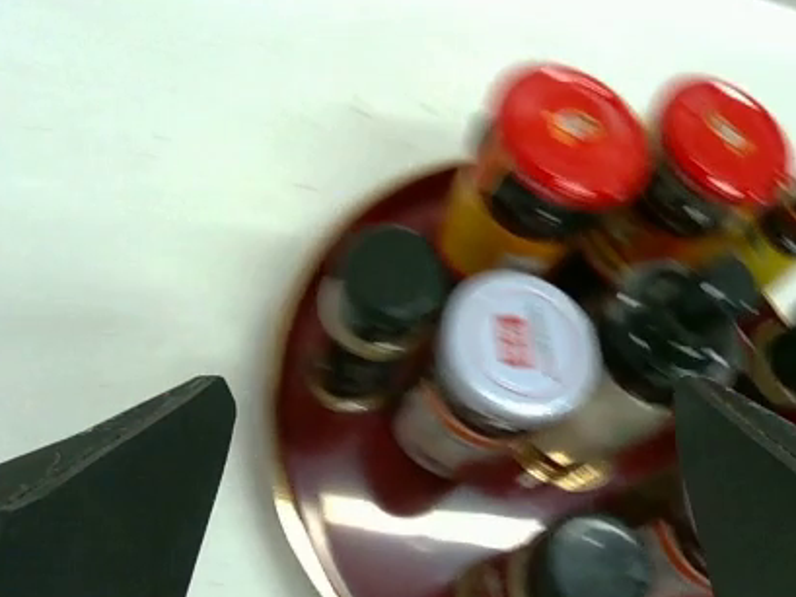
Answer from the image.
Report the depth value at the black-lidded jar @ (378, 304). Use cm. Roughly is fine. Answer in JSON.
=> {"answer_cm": 27}
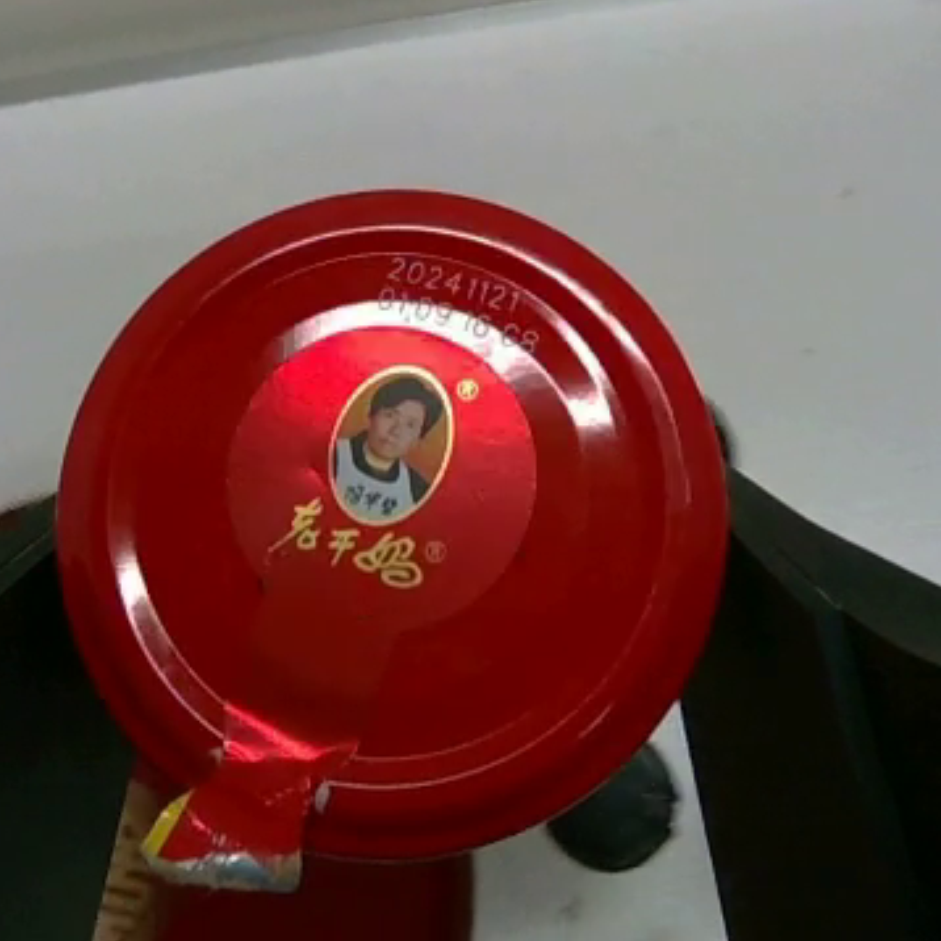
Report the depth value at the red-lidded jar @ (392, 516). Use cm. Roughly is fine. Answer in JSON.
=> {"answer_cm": 10}
